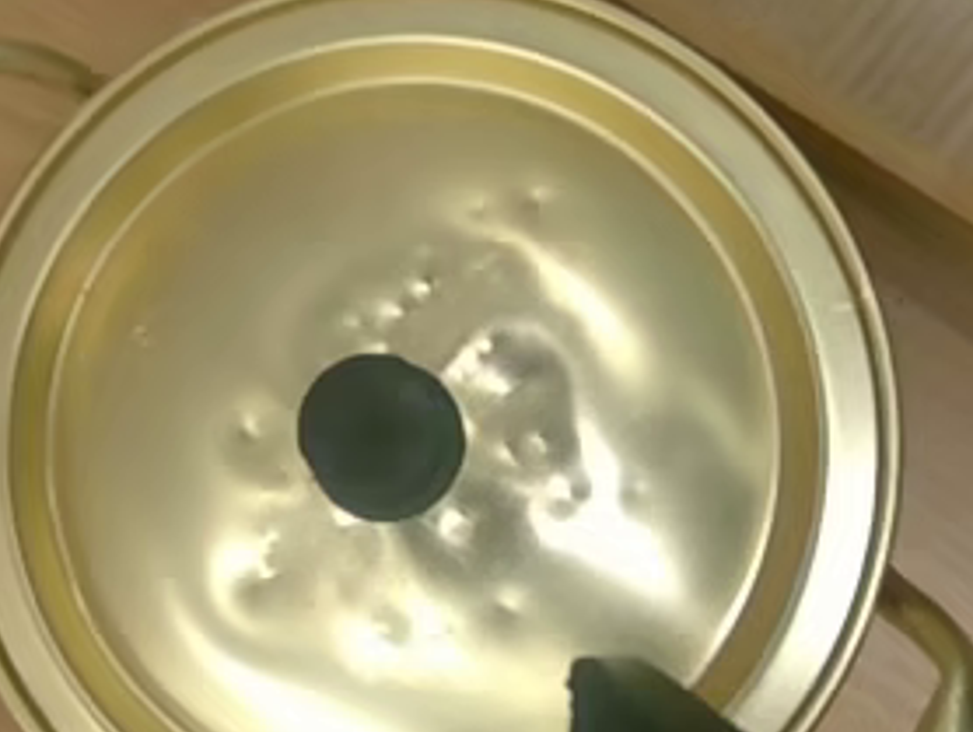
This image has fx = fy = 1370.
(1) With the gripper opened to 0.064 m, will the small black round knob at (379, 425) fit between the fingers? Return a boolean.
Solution: True
